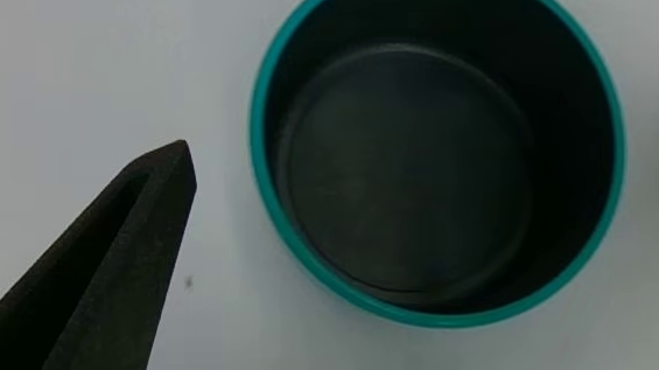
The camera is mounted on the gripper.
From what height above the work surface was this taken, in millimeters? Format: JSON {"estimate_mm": 275}
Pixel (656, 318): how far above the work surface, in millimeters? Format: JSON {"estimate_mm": 0}
